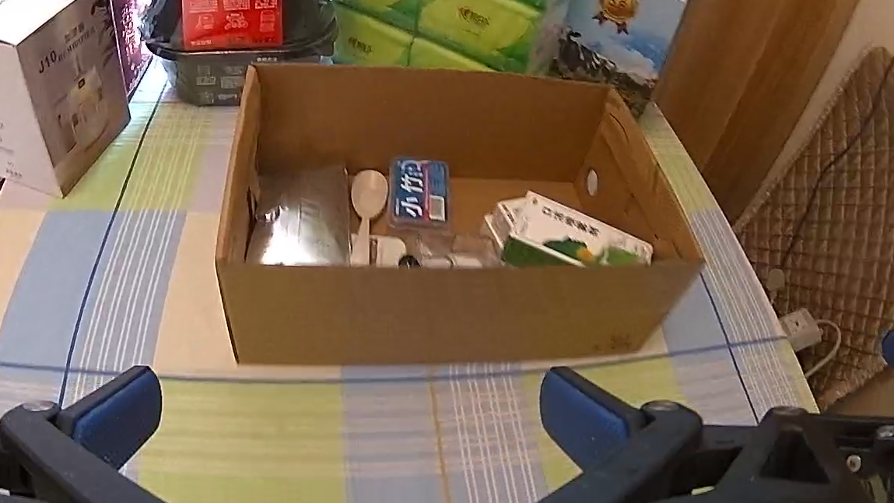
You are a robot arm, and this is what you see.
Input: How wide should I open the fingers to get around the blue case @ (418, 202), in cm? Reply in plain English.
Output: Edge to edge, the blue case @ (418, 202) spans 5.2 centimetres.
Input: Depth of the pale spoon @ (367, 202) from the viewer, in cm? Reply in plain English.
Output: The pale spoon @ (367, 202) sits 52.0 centimetres from the camera.
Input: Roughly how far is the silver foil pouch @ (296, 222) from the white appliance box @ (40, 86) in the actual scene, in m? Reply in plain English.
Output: The estimated distance from the white appliance box @ (40, 86) to the silver foil pouch @ (296, 222) is 0.255 metres.
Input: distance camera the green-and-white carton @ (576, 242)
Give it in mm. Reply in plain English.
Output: The green-and-white carton @ (576, 242) lies at roughly 419 millimetres from the camera.
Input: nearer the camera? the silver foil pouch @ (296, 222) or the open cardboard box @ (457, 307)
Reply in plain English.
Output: For the silver foil pouch @ (296, 222) versus the open cardboard box @ (457, 307), closer to the camera is the open cardboard box.
